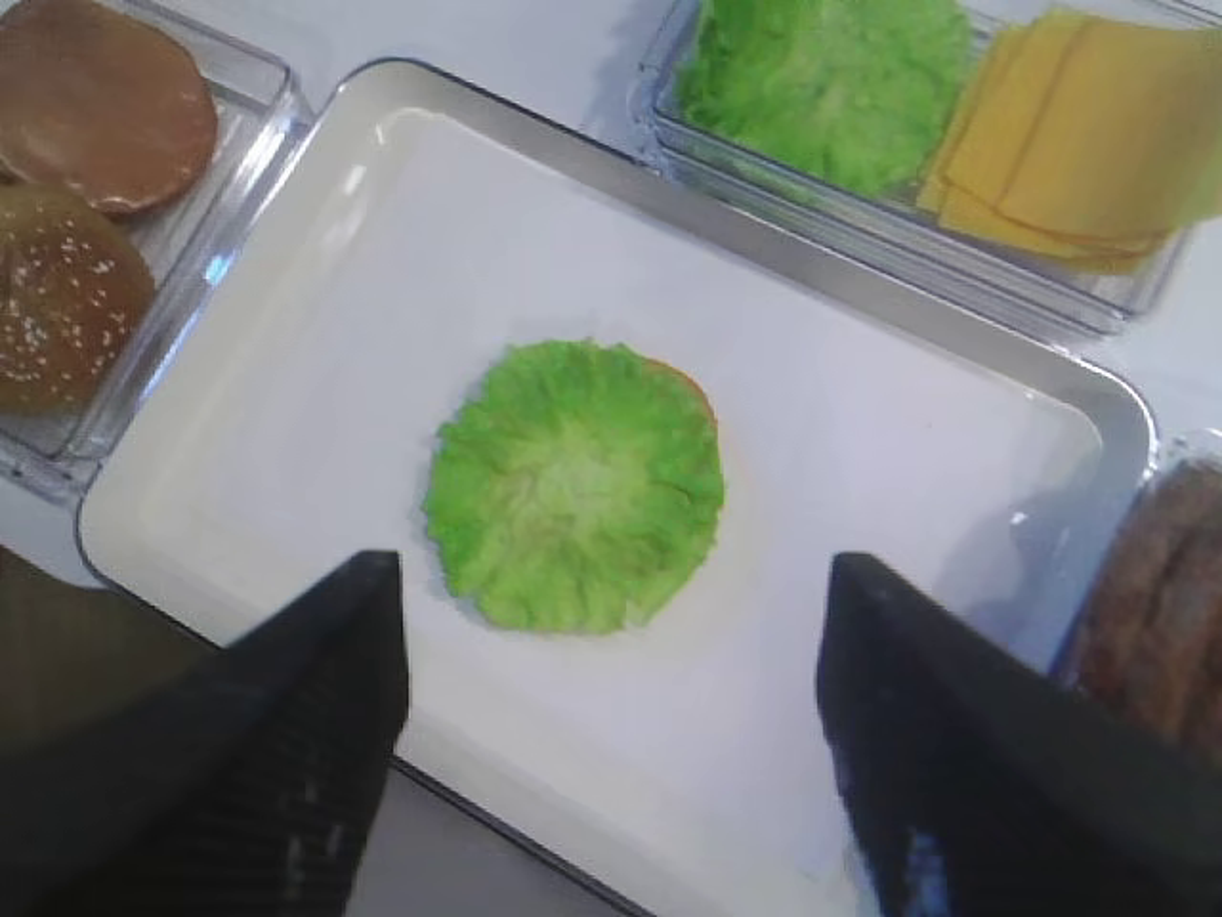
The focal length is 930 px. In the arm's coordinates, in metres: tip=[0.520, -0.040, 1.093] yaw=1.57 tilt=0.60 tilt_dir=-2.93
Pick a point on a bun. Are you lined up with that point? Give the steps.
Bun: pixel (73, 277)
Where the gripper would land if it went straight down: (701, 620)
Offset right in the image ≈ -0.248 m
Offset up in the image ≈ 0.136 m
Image right, in the arm's axes = (cos(yaw), sin(yaw)) = (cos(1.57), sin(1.57)) = (0.001, 1.000)
Image up, in the arm's axes = (-sin(yaw), cos(yaw)) = (-1.000, 0.001)
Move = offset right × image right + offset up × image up = -0.248 × (0.001, 1.000) + 0.136 × (-1.000, 0.001) = (-0.136, -0.248) m
New position = tip + move = (0.520, -0.040) + (-0.136, -0.248) = (0.384, -0.288) m
Distance to move = √((-0.136)² + (-0.248)²) = 0.283 m
Lined up (within 0.02 m)? 0.283 ≥ 0.02, so no
